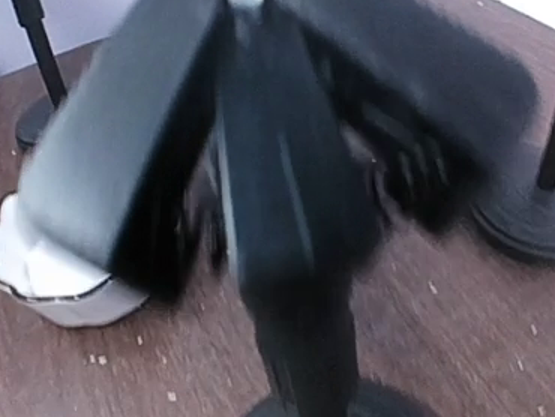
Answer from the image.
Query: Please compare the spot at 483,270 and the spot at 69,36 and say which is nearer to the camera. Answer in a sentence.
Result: That's the spot at 483,270.
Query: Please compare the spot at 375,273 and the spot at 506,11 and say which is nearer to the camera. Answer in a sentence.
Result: That's the spot at 375,273.
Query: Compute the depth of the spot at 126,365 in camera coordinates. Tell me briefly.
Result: 10.8 in from the camera.
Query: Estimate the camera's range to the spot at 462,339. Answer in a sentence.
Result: The spot at 462,339 sits about 10.3 in away.
